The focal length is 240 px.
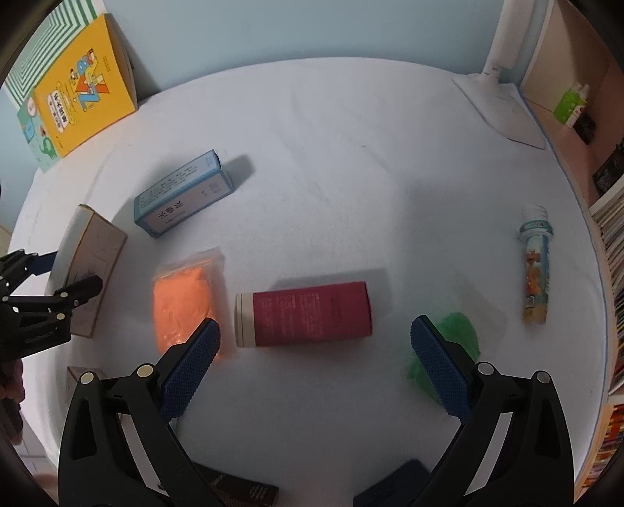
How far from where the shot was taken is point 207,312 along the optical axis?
0.129 m

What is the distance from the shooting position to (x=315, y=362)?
0.127m

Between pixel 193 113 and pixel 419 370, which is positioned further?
pixel 193 113

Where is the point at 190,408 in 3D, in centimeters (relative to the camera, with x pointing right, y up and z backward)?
(-8.2, -10.3, -11.7)

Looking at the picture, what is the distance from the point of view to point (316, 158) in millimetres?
180

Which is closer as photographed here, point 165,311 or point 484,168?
point 165,311

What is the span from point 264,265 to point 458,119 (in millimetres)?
246

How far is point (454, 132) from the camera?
0.614 ft

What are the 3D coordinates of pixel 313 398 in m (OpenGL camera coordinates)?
(-0.001, -0.083, -0.119)

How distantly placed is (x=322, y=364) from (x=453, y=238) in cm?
12.1

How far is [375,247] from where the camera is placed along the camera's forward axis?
0.150 metres

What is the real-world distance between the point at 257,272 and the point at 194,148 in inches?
6.01

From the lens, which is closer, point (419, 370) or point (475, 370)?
point (475, 370)

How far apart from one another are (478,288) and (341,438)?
129mm

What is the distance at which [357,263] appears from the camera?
0.146 metres

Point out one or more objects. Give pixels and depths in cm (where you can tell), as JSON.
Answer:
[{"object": "red box", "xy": [308, 314], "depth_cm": 11.0}, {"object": "tube", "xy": [534, 265]}, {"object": "white table", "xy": [351, 156], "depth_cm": 17.9}, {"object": "green packet", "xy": [456, 339]}]

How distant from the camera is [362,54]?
254mm

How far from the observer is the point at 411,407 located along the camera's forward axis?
0.111m
